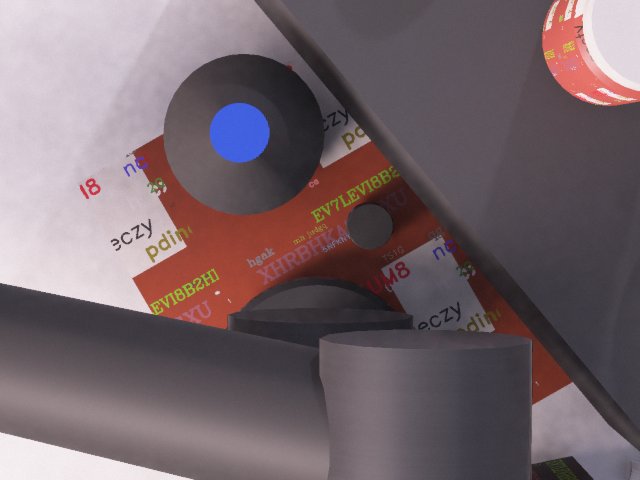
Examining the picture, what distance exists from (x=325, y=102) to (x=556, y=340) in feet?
0.959

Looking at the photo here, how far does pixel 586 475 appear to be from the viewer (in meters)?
1.218

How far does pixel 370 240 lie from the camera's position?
1.257 m

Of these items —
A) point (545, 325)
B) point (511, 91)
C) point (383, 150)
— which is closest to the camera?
point (511, 91)

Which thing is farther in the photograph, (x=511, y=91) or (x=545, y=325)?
(x=545, y=325)

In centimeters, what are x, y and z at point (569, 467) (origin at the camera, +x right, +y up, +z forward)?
(16.2, -14.8, 125.6)

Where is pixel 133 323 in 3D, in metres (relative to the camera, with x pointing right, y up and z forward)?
(-0.099, -0.044, 1.026)

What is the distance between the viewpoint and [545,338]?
3.841 ft

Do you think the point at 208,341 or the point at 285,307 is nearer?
the point at 208,341

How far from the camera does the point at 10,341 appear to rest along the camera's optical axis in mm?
1037

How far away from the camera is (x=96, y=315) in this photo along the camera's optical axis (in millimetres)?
1036

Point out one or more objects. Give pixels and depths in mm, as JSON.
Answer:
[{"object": "bottle", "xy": [243, 134], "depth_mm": 975}]

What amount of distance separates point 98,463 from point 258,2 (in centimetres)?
32.6

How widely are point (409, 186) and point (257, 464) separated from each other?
358mm

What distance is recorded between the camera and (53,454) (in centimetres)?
129.3

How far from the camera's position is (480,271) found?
1.291m

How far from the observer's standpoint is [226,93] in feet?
3.319

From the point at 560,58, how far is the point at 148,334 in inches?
10.37
